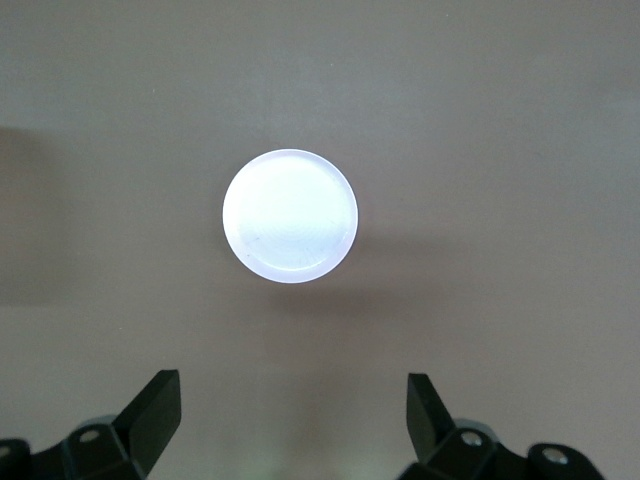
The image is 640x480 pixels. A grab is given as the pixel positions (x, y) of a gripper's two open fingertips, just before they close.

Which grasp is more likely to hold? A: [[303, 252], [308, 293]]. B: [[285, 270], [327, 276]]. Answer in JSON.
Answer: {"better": "A", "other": "slips"}

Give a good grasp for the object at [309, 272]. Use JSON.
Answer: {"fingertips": [[324, 216], [367, 216]]}

